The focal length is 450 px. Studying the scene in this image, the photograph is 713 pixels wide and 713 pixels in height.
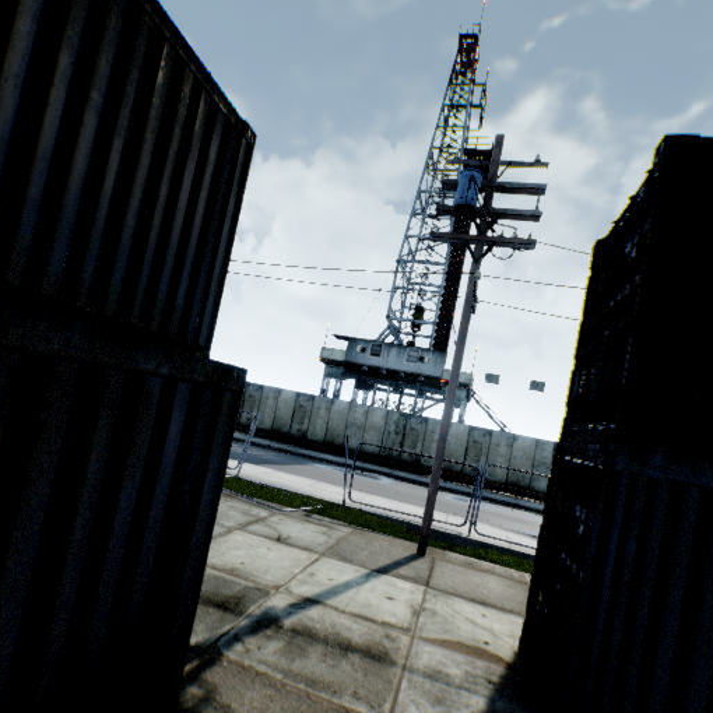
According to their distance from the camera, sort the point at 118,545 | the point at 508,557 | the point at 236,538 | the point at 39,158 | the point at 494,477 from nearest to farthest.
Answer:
the point at 118,545, the point at 39,158, the point at 236,538, the point at 508,557, the point at 494,477

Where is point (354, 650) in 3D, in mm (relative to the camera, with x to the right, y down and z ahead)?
(-25, 3592, 5207)

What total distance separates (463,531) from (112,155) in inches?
498

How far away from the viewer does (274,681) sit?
4306mm

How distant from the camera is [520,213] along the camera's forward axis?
10.5 meters

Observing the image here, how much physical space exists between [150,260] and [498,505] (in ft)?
68.6

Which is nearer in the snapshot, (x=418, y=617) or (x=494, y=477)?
(x=418, y=617)

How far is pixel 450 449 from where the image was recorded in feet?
85.2

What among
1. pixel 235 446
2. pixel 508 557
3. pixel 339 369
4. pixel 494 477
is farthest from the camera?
pixel 339 369

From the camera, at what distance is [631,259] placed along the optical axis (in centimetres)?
499

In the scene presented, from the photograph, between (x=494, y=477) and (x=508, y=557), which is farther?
(x=494, y=477)

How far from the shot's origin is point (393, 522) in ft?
39.7

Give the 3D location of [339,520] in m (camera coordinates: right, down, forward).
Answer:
(-0.46, 4.37, 11.57)

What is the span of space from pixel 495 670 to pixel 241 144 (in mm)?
7229

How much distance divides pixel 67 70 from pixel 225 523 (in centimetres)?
810

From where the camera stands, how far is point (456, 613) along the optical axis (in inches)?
275

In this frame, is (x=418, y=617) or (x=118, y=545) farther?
(x=418, y=617)

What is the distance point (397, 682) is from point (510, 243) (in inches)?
359

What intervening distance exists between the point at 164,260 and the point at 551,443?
80.5 ft

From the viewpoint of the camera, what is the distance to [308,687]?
14.2 ft

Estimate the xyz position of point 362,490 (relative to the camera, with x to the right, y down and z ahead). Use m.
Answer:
(0.25, 5.50, 17.98)

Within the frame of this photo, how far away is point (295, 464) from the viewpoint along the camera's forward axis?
21241 millimetres

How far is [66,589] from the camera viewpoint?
7.17 ft
